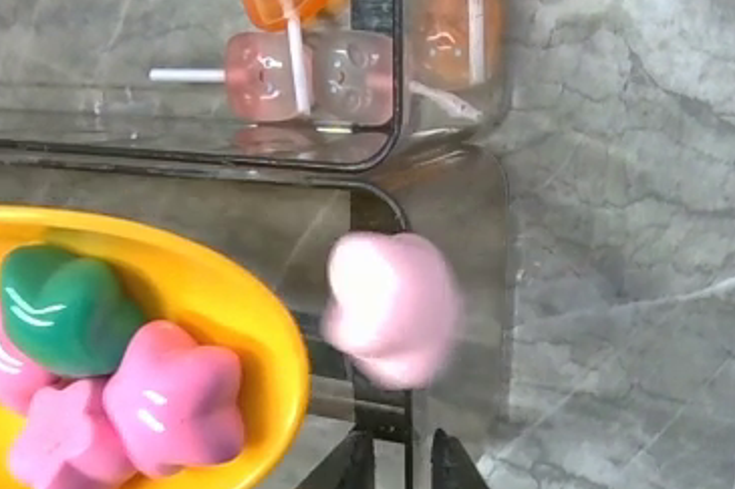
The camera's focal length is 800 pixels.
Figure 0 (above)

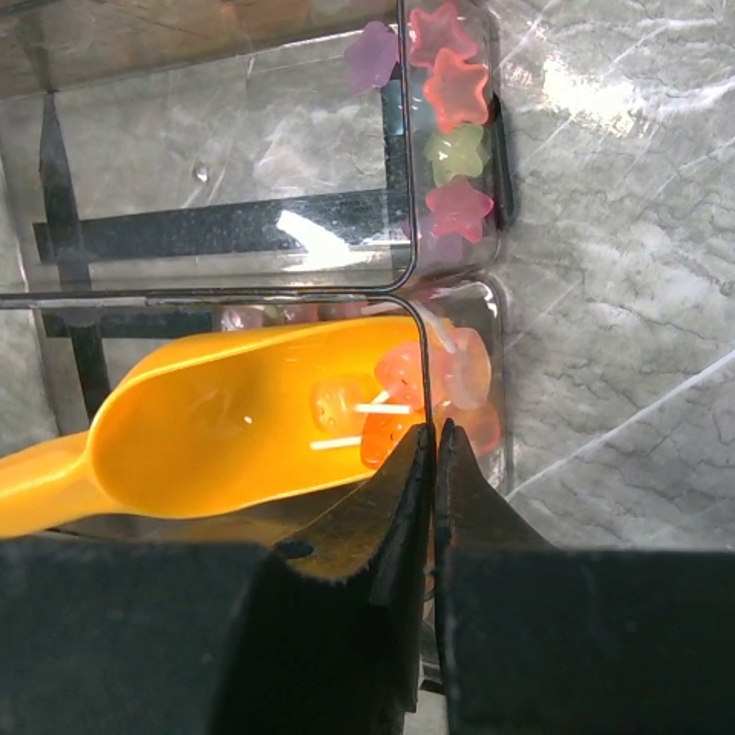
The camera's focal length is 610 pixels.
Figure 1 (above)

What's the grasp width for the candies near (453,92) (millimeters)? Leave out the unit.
16
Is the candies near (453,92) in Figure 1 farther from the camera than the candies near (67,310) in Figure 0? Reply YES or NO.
YES
